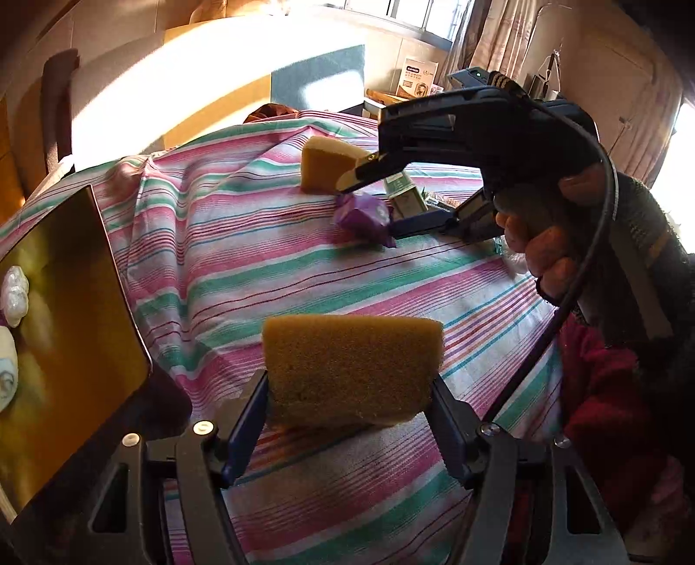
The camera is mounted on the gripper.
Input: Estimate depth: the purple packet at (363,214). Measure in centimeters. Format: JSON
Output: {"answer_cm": 21.1}
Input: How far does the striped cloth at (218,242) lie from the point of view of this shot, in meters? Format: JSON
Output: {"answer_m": 0.201}
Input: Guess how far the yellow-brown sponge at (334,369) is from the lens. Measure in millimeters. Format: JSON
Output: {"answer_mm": 103}
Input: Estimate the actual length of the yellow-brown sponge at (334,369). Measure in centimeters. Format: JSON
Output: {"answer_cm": 7.0}
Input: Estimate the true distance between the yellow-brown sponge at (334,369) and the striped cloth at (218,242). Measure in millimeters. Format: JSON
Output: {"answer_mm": 161}
